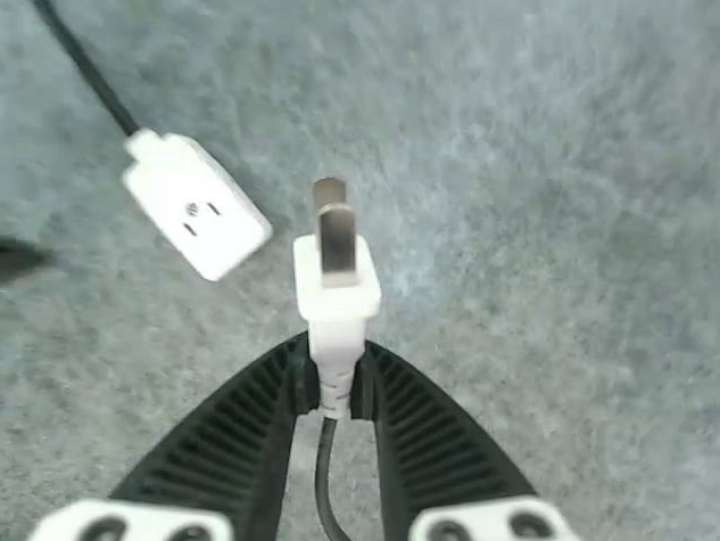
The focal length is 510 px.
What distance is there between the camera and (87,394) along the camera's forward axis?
22.9 centimetres

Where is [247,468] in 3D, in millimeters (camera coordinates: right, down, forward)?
(-19, 33, 86)

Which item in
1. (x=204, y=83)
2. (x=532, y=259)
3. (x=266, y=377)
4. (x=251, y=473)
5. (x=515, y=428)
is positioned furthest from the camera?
(x=515, y=428)

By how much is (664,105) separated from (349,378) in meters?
0.179

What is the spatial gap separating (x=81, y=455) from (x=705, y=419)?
0.301 m

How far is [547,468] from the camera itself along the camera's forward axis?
10.03 inches

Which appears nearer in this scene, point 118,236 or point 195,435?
point 195,435

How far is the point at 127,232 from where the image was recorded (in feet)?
0.688

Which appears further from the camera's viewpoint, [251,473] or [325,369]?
[325,369]

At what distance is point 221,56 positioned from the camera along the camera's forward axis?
192 millimetres

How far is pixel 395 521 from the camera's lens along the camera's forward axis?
0.084 m

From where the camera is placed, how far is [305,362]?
0.116 m

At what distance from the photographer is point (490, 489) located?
0.273 ft

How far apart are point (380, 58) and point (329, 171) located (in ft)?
0.153

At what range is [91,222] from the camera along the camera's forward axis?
0.681ft

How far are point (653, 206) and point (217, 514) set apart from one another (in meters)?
0.216

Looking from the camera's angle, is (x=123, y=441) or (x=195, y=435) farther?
(x=123, y=441)

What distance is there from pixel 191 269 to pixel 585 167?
0.170 meters

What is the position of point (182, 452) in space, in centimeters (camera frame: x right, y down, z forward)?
(-3.0, 3.1, 8.8)

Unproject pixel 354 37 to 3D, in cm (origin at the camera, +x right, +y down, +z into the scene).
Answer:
(-0.2, -8.7, 19.3)

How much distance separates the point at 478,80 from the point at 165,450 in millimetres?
172

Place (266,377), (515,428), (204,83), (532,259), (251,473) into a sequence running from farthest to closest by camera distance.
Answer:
(515,428) > (532,259) > (204,83) > (266,377) > (251,473)

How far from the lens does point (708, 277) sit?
0.231m
